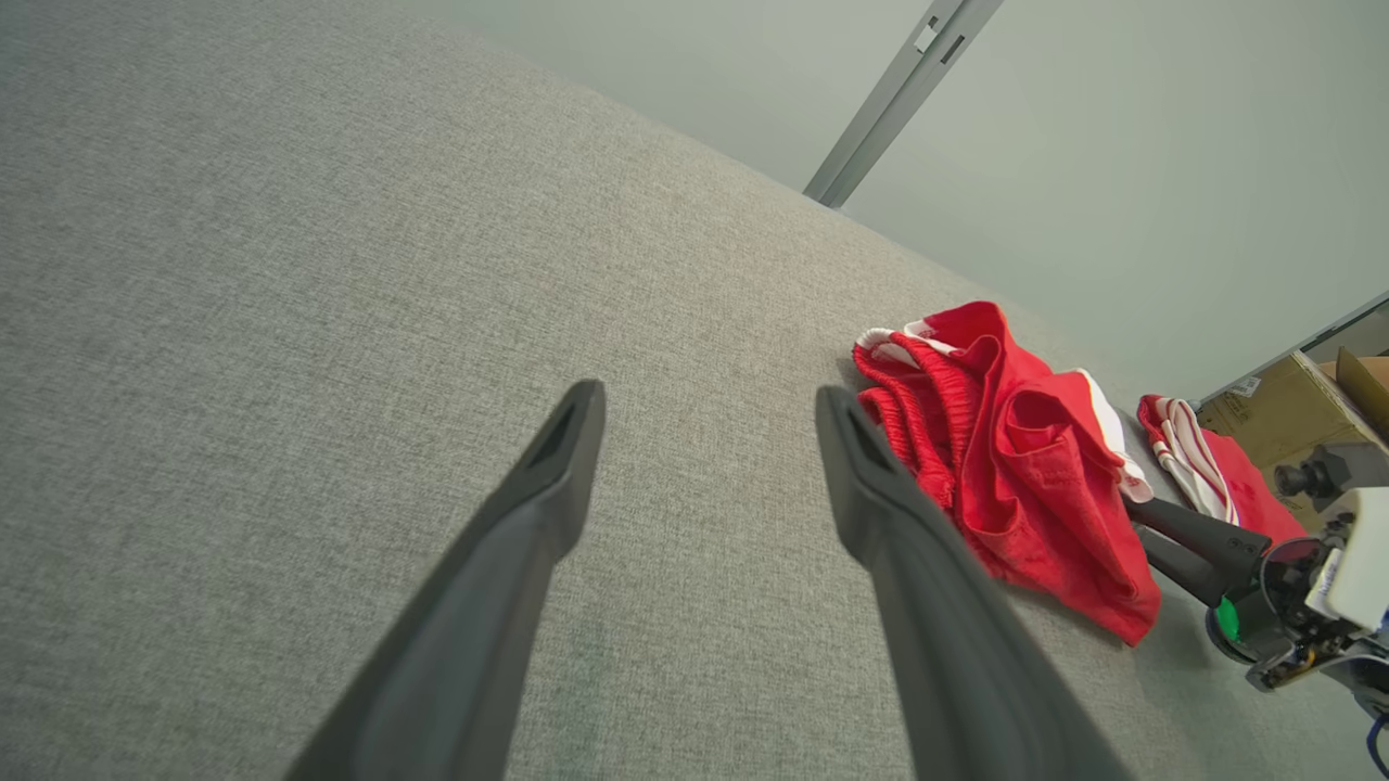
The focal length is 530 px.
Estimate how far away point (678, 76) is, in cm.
62.5
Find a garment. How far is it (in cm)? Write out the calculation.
Pixel: (1001, 426)
Edge pixels: (917, 322), (1155, 618)
Size in pixels = sqrt((1155 - 917)^2 + (618 - 322)^2) = 380 px
Physical size ≈ 18.2 cm
Distance = focal length * physical size / size in pixels = 530 * 18.2 / 380 = 25.4 cm
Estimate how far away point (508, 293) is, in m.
0.22
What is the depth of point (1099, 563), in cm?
23.4
